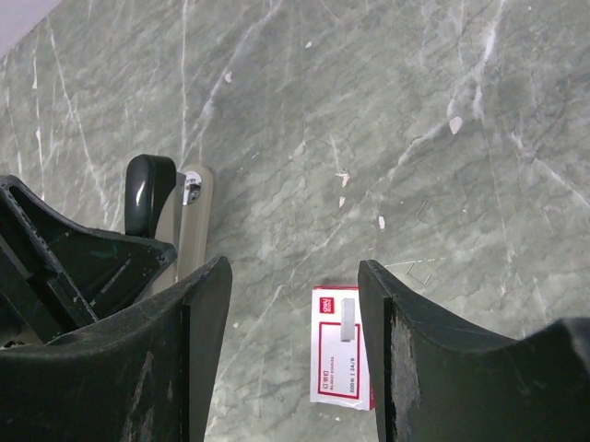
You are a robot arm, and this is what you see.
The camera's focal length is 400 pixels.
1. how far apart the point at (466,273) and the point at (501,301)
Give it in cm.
Close to 2.3 centimetres.
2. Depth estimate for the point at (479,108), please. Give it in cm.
Approximately 23.6 centimetres.
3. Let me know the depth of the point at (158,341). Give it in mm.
Around 81 millimetres.
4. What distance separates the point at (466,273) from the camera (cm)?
The camera is 22.4 centimetres from the point at (466,273).
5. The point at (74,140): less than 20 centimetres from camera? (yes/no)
No
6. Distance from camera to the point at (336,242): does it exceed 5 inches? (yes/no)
Yes
